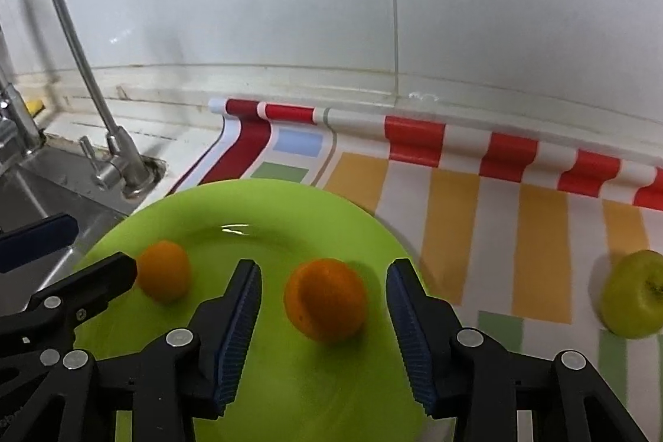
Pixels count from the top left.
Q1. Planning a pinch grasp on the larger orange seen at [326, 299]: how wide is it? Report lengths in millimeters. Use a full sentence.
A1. To fit around the larger orange seen at [326, 299], the fingers should spread 39 mm.

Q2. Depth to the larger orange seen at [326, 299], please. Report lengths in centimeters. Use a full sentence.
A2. Measured from the camera, the larger orange seen at [326, 299] is 15.3 cm away.

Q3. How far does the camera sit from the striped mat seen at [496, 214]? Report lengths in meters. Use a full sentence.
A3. The estimated depth of the striped mat seen at [496, 214] from the camera is 0.222 m.

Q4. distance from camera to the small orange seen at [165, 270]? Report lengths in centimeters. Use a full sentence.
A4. The camera sees the small orange seen at [165, 270] at a depth of 18.1 cm.

